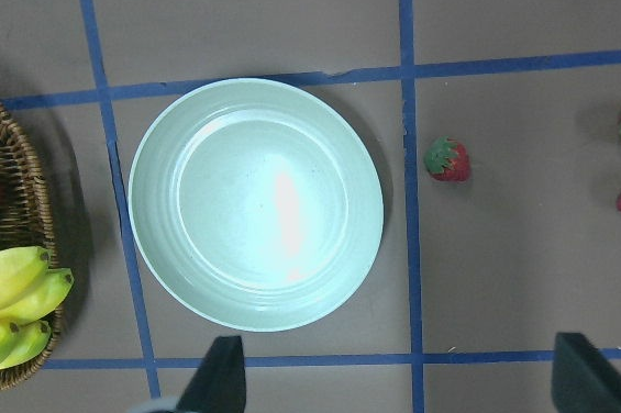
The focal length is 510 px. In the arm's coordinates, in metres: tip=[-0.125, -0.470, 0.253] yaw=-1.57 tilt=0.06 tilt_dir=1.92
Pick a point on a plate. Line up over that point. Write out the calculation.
Plate: pixel (255, 194)
Going straight down, the gripper lands at: (400, 198)
Gap right in the picture ≈ -0.115 m
Gap up in the picture ≈ 0.005 m
Picture right, in the arm's axes = (cos(yaw), sin(yaw)) = (cos(-1.57), sin(-1.57)) = (0.001, -1.000)
Picture up, in the arm's axes = (-sin(yaw), cos(yaw)) = (1.000, 0.001)
Move = gap right × picture right + gap up × picture up = -0.115 × (0.001, -1.000) + 0.005 × (1.000, 0.001) = (0.005, 0.115) m
Goal = tip + move = (-0.125, -0.470) + (0.005, 0.115) = (-0.120, -0.355) m
Length of the move = √(0.005² + 0.115²) = 0.115 m
Lined up before the move (within 0.02 m)? 0.115 ≥ 0.02, so no
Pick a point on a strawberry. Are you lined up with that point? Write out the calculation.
Strawberry: pixel (445, 159)
Going straight down, the gripper lands at: (400, 198)
Gap right in the picture ≈ 0.032 m
Gap up in the picture ≈ 0.033 m
Picture right, in the arm's axes = (cos(yaw), sin(yaw)) = (cos(-1.57), sin(-1.57)) = (0.001, -1.000)
Picture up, in the arm's axes = (-sin(yaw), cos(yaw)) = (1.000, 0.001)
Move = gap right × picture right + gap up × picture up = 0.032 × (0.001, -1.000) + 0.033 × (1.000, 0.001) = (0.033, -0.032) m
Goal = tip + move = (-0.125, -0.470) + (0.033, -0.032) = (-0.092, -0.502) m
Length of the move = √(0.033² + (-0.032)²) = 0.046 m
Lined up (within 0.02 m)? 0.046 ≥ 0.02, so no
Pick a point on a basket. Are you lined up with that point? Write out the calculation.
Basket: pixel (25, 211)
Going straight down, the gripper lands at: (400, 198)
Gap right in the picture ≈ -0.308 m
Gap up in the picture ≈ -0.007 m
Picture right, in the arm's axes = (cos(yaw), sin(yaw)) = (cos(-1.57), sin(-1.57)) = (0.001, -1.000)
Picture up, in the arm's axes = (-sin(yaw), cos(yaw)) = (1.000, 0.001)
Move = gap right × picture right + gap up × picture up = -0.308 × (0.001, -1.000) + (-0.007) × (1.000, 0.001) = (-0.007, 0.308) m
Goal = tip + move = (-0.125, -0.470) + (-0.007, 0.308) = (-0.132, -0.162) m
Length of the move = √((-0.007)² + 0.308²) = 0.308 m
Lined up (within 0.02 m)? 0.308 ≥ 0.02, so no
